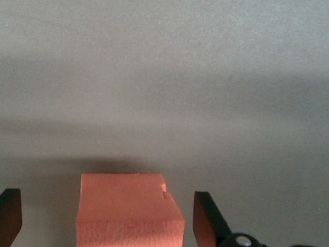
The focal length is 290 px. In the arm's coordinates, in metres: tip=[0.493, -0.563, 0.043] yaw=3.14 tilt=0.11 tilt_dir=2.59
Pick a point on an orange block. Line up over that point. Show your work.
Orange block: at (128, 223)
Where the gripper would land: (108, 208)
Gap right in the image ≈ 0.010 m
Gap up in the image ≈ -0.001 m
Image right, in the arm's axes = (cos(yaw), sin(yaw)) = (cos(3.14), sin(3.14)) = (-1.000, 0.002)
Image up, in the arm's axes = (-sin(yaw), cos(yaw)) = (-0.002, -1.000)
Move = gap right × image right + gap up × image up = 0.010 × (-1.000, 0.002) + (-0.001) × (-0.002, -1.000) = (-0.010, 0.001) m
Goal = tip + move = (0.493, -0.563) + (-0.010, 0.001) = (0.483, -0.562) m
Length of the move = √((-0.010)² + 0.001²) = 0.010 m
Lined up to begin with (within 0.02 m)? 0.010 < 0.02, so yes
